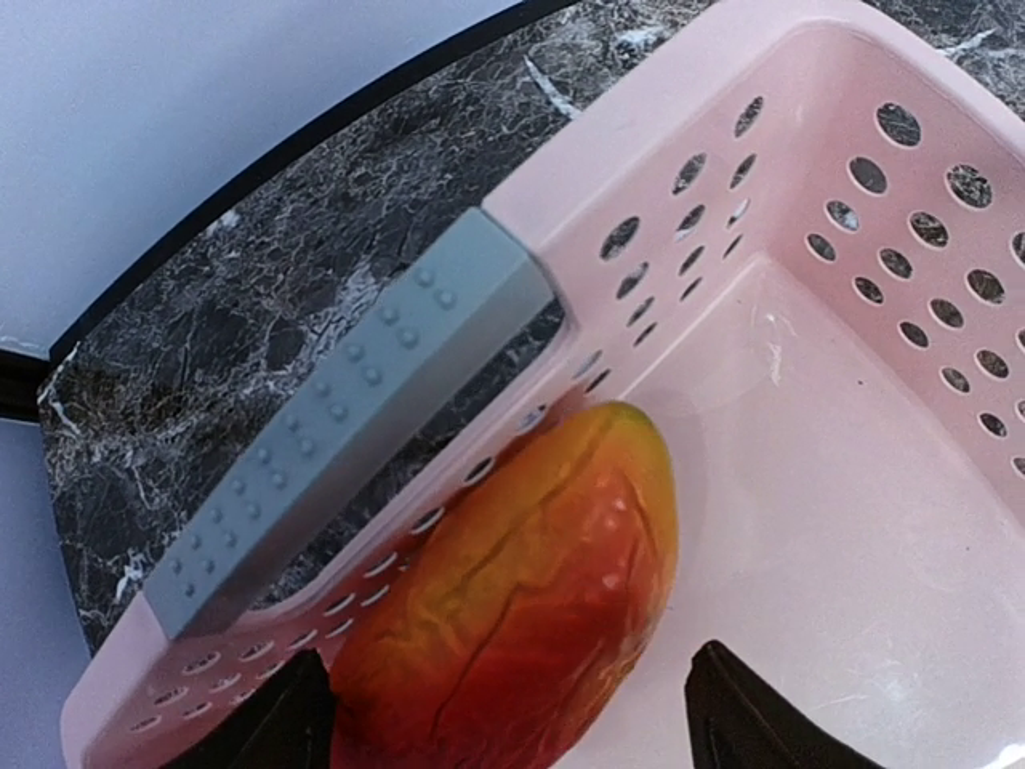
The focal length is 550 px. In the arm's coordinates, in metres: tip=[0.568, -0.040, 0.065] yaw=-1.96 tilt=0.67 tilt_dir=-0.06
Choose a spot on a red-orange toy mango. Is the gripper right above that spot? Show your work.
Red-orange toy mango: at (497, 649)
Going straight down, the gripper lands at: (512, 678)
Error right in the image ≈ -0.001 m
Error up in the image ≈ 0.008 m
Image right, in the arm's axes = (cos(yaw), sin(yaw)) = (cos(-1.96), sin(-1.96)) = (-0.379, -0.925)
Image up, in the arm's axes = (-sin(yaw), cos(yaw)) = (0.925, -0.379)
Move = error right × image right + error up × image up = -0.001 × (-0.379, -0.925) + 0.008 × (0.925, -0.379) = (0.008, -0.002) m
Target = tip + move = (0.568, -0.040) + (0.008, -0.002) = (0.576, -0.042) m
Distance to move = √(0.008² + (-0.002)²) = 0.008 m
Lined up (within 0.02 m)? 0.008 < 0.02, so yes
